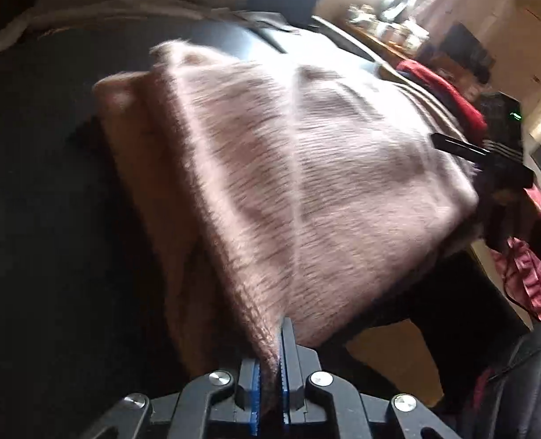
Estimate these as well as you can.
the spot at pixel 121,312 depth value	12 cm
range to the spot at pixel 68,425	8 cm
the spot at pixel 385,205 depth from viewpoint	17 cm
the spot at pixel 433,172-the spot at pixel 244,334 closer to camera	The spot at pixel 244,334
the spot at pixel 244,334 → the spot at pixel 385,205 length	13 cm
proximity winner the spot at pixel 150,367 vs the spot at pixel 181,427	The spot at pixel 181,427
the spot at pixel 68,425–the spot at pixel 121,312 distance	7 cm
true distance the spot at pixel 433,172 to the spot at pixel 150,367	27 cm
